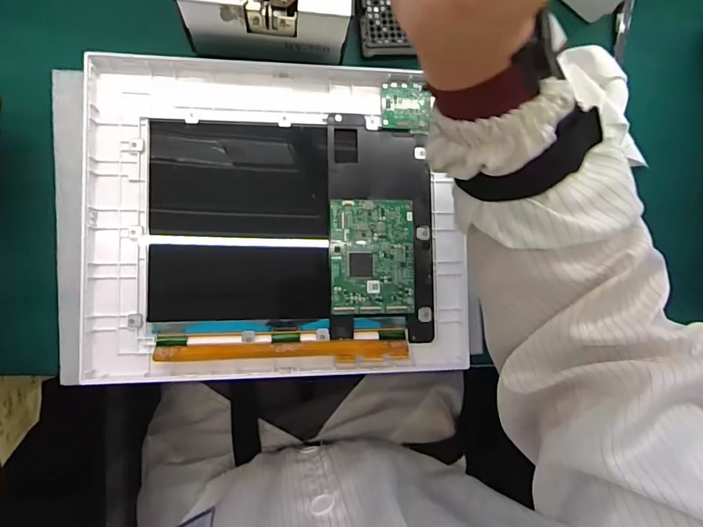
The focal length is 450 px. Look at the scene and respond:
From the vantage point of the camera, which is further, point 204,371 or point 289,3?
point 204,371

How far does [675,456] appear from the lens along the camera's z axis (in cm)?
22.9

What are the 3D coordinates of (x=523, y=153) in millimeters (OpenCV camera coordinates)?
(81, -51, 212)

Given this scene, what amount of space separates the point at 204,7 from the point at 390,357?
29.6 centimetres

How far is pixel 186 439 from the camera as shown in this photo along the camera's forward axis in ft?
1.836

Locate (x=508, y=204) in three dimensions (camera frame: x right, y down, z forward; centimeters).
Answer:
(8.4, -3.2, 24.3)

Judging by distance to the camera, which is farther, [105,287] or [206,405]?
[206,405]

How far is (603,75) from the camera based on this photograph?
1.383 feet

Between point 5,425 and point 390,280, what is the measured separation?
0.368 meters

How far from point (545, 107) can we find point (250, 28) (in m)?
0.239

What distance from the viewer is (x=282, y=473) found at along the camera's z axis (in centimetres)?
40.7

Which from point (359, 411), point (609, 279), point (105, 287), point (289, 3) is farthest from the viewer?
point (359, 411)

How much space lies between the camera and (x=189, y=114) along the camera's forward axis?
1.208 ft

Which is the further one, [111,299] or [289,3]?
[111,299]

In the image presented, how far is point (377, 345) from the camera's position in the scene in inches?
14.56

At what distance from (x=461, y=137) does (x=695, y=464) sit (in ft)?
0.659

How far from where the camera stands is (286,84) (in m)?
0.383

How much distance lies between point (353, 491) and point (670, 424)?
22.1cm

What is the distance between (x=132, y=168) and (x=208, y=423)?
34.5 centimetres

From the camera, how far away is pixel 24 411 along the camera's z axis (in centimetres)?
42.9

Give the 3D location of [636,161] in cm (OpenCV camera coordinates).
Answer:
(28.2, -10.1, 44.8)

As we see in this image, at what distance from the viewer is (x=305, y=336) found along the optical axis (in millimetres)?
374

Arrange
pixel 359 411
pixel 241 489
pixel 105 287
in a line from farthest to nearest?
pixel 359 411 → pixel 241 489 → pixel 105 287
